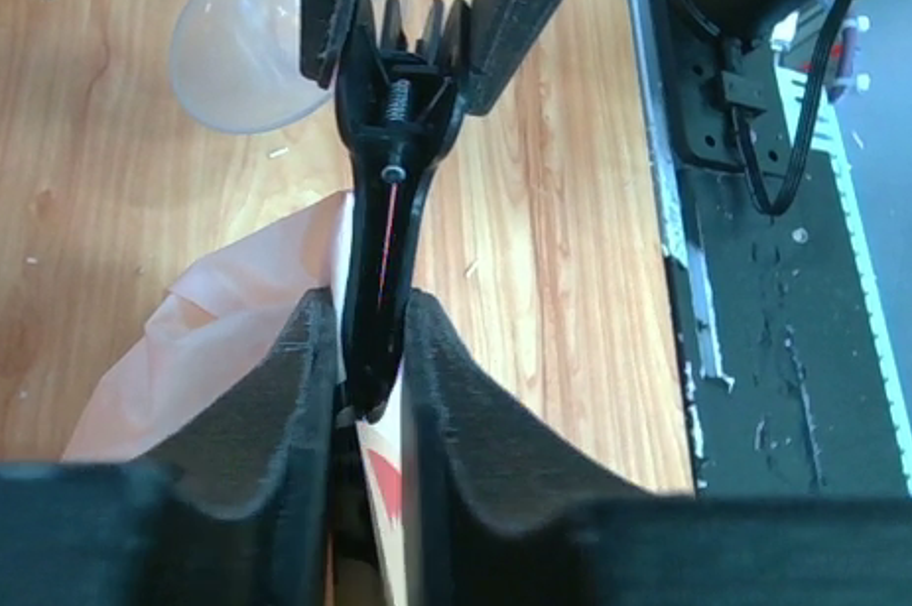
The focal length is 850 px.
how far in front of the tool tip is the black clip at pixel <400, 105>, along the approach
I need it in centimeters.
About 1.7 centimeters along the axis.
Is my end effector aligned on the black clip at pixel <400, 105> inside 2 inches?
Yes
